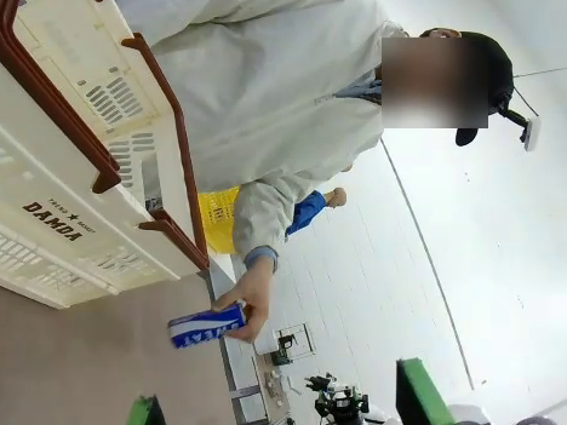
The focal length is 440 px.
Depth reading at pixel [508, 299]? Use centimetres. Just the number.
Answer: 370
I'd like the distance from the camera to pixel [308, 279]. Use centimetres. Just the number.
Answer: 411
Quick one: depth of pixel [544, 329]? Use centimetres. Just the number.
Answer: 356
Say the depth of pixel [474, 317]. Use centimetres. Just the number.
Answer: 371
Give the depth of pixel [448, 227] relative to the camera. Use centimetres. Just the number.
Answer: 396
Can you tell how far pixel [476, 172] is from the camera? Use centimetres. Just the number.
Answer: 407
